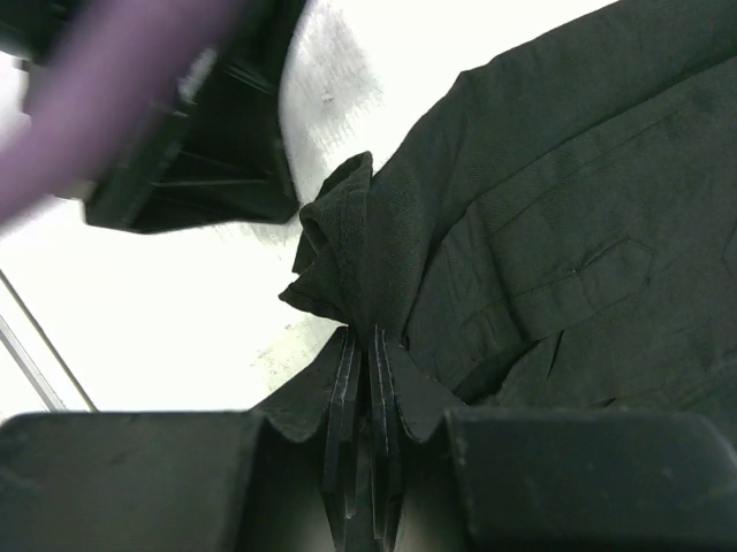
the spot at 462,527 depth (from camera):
1.3in.
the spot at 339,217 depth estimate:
5.5in.
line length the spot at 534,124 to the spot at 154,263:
7.9in.
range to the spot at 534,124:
8.7in.
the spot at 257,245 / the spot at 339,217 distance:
4.0in.
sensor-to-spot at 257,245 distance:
9.0in.
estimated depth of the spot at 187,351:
9.1in.
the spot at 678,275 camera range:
9.0in.
